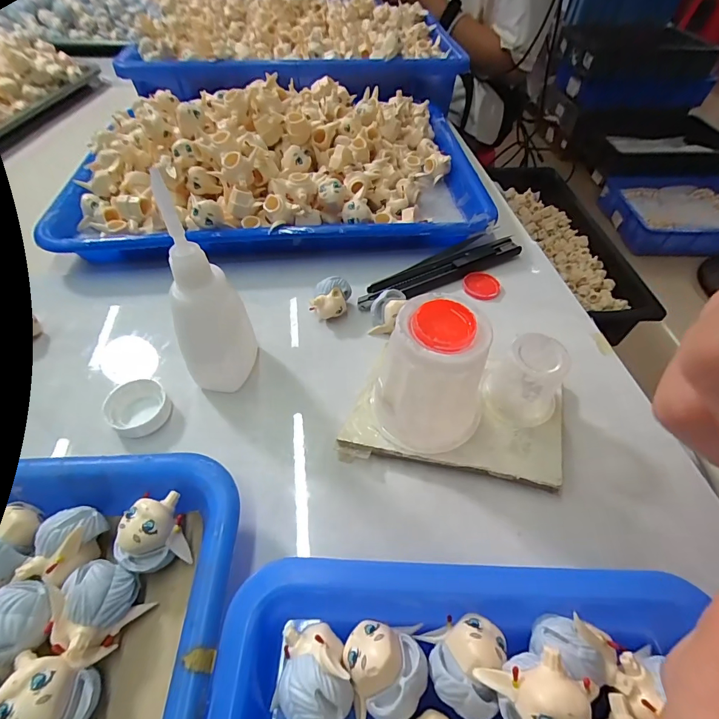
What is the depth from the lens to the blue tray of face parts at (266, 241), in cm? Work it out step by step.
Opposite edges: (34, 238), (476, 174)
Real size across the view ≈ 38.6 cm
Apparent size = sqrt((476 - 34)^2 + (238 - 174)^2) = 447 px
Focal length ≈ 390 px
Depth = focal length * real size / apparent size = 390 * 38.6 / 447 = 33.7 cm
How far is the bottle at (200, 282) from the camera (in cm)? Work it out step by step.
Opposite edges: (156, 167), (231, 393)
Real size across the view ≈ 11.4 cm
Apparent size = sqrt((231 - 156)^2 + (393 - 167)^2) = 238 px
Depth = focal length * real size / apparent size = 390 * 11.4 / 238 = 18.7 cm
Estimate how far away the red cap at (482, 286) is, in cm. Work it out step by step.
Opposite edges: (462, 286), (501, 286)
Real size across the view ≈ 2.8 cm
Apparent size = 501 - 462 = 39 px
Depth = focal length * real size / apparent size = 390 * 2.8 / 39 = 28.0 cm
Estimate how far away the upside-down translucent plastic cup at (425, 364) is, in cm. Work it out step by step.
Opposite edges: (431, 294), (431, 454)
Real size across the view ≈ 7.4 cm
Apparent size = 454 - 294 = 160 px
Depth = focal length * real size / apparent size = 390 * 7.4 / 160 = 18.0 cm
